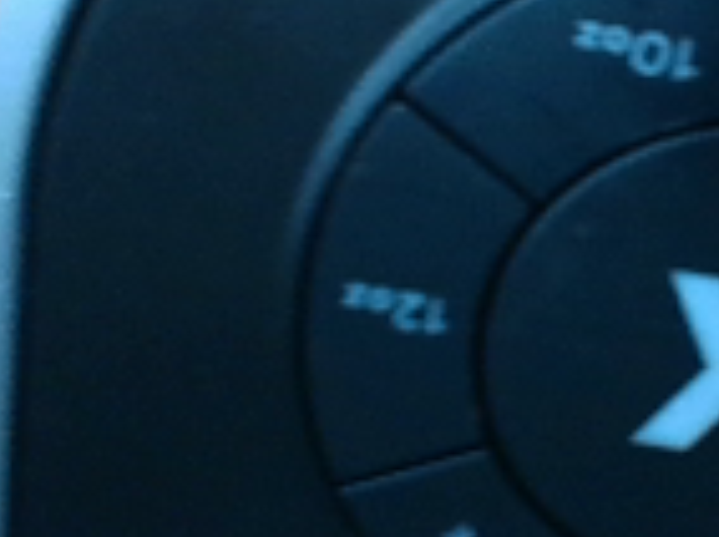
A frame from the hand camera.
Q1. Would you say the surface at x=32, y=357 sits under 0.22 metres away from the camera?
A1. yep

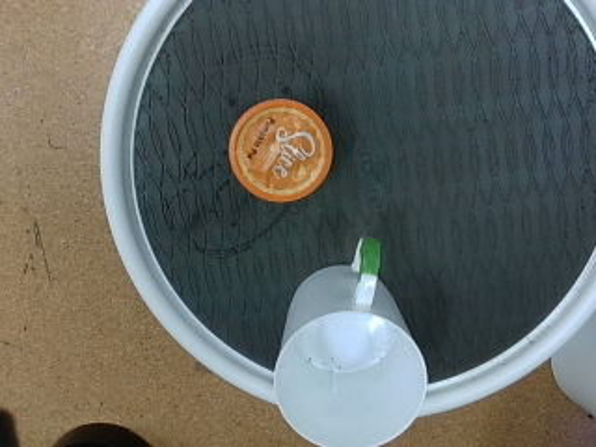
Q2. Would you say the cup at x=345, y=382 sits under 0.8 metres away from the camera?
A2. yep

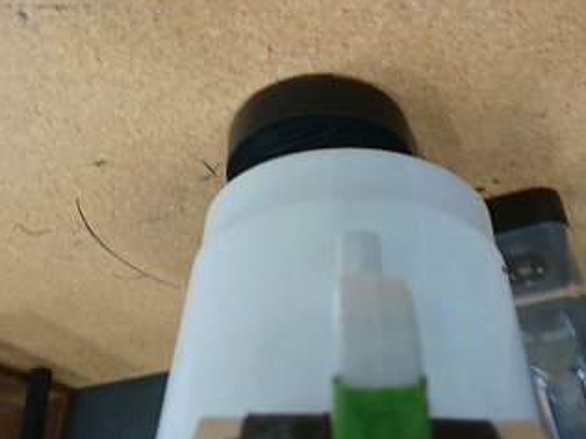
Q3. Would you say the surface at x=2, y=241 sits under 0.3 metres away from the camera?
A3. nope

